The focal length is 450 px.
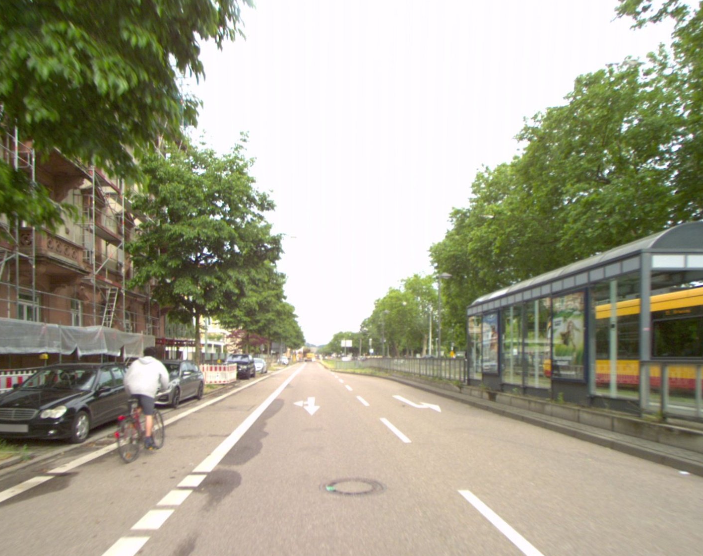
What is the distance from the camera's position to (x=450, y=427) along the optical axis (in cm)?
960

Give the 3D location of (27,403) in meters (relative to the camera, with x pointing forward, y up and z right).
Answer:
(7.31, -2.21, -5.81)

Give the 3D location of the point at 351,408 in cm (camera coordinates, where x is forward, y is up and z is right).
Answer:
(1316, -393, -5)

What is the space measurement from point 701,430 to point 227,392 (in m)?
17.3

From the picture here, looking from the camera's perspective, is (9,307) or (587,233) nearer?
(9,307)

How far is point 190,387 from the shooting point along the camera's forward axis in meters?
14.7

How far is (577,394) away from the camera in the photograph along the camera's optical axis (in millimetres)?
9202

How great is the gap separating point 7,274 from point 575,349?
15043 millimetres

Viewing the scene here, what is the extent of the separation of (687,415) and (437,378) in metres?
11.4

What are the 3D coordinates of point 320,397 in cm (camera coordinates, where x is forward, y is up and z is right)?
(1702, -468, -127)

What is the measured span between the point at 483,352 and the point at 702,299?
19.8ft

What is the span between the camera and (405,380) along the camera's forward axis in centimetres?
2309

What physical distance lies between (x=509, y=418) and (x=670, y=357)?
24.2 feet

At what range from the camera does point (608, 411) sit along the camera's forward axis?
8099mm

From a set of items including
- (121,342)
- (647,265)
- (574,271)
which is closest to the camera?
(647,265)

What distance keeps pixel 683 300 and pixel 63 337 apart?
18424 millimetres

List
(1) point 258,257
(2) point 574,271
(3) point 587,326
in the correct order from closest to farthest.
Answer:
(3) point 587,326
(2) point 574,271
(1) point 258,257

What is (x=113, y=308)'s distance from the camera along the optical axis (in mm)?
19909

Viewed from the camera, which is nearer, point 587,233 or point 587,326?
point 587,326

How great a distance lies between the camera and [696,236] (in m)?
7.87

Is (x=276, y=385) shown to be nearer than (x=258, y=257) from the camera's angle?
No

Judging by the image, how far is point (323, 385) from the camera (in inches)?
883

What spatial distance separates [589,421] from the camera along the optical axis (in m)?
8.35
